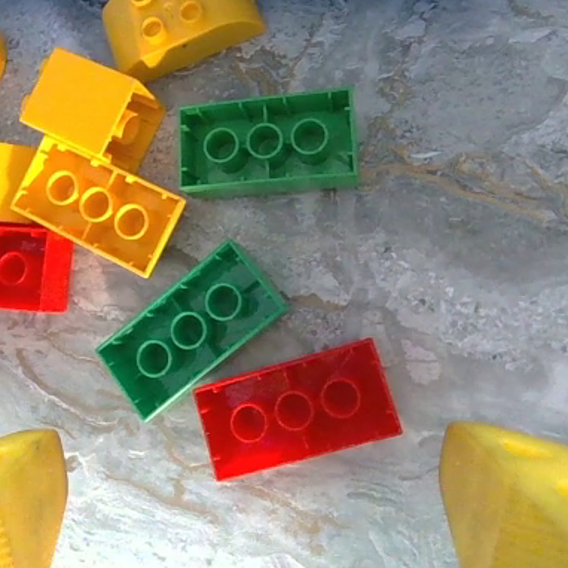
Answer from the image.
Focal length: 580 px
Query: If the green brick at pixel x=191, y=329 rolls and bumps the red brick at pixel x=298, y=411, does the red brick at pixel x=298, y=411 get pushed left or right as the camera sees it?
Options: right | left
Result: right
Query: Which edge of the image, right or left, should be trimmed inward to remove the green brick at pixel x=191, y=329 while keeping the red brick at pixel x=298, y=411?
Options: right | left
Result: left
